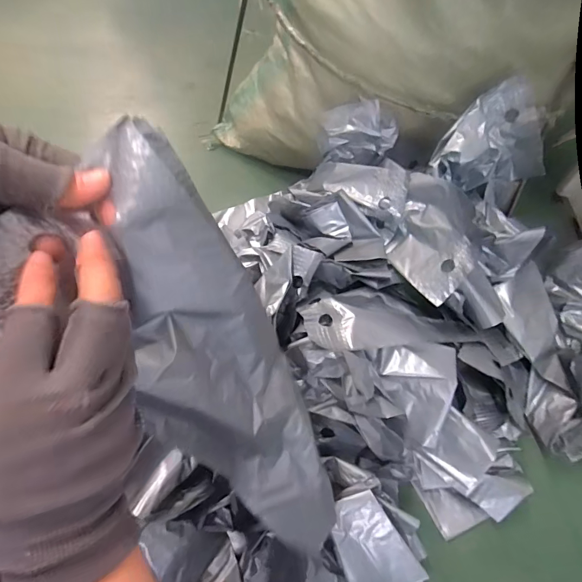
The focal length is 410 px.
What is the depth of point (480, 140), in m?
0.551
